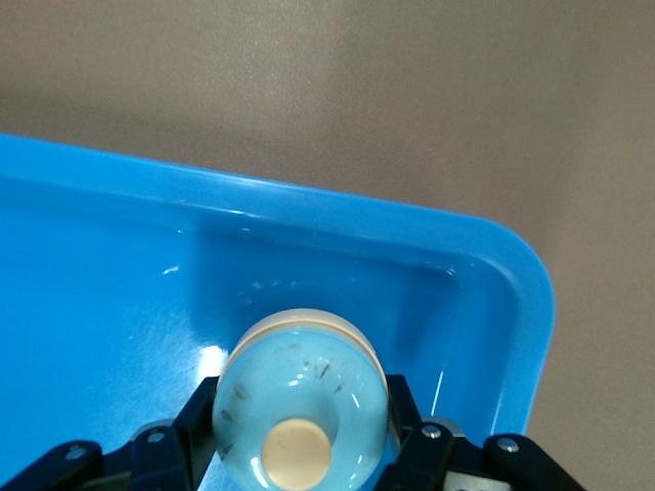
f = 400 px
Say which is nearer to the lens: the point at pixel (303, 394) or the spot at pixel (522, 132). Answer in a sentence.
The point at pixel (303, 394) is closest.

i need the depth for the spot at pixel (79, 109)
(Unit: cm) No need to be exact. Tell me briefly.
Roughly 15 cm.

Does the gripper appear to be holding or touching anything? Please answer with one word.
Yes

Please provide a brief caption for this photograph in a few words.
Round glossy object above a tray

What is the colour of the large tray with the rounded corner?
The tray is bright blue.

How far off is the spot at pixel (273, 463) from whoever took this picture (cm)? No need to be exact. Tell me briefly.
Maybe 11 cm.

